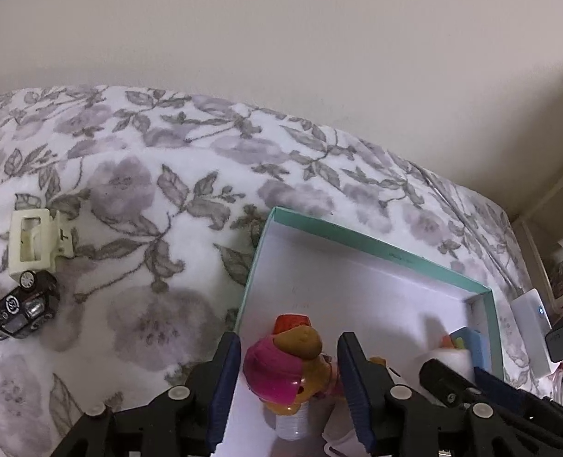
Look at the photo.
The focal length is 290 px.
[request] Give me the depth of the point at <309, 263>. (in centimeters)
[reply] 21.5
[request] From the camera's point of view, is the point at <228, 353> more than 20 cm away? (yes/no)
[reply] no
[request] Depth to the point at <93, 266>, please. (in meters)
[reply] 0.170
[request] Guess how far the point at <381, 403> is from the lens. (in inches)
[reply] 2.6
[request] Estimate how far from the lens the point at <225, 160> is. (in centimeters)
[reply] 26.1
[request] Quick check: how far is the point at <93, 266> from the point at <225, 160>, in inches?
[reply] 5.9
